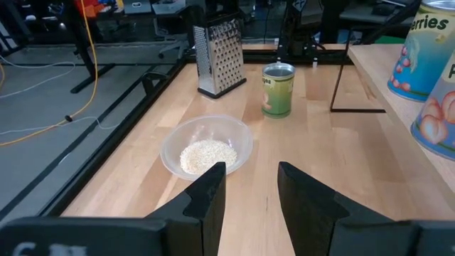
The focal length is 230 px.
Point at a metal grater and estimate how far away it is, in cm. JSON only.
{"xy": [219, 57], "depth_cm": 55.2}
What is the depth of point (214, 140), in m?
0.448
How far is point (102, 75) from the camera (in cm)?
293.2
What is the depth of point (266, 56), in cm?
74.0
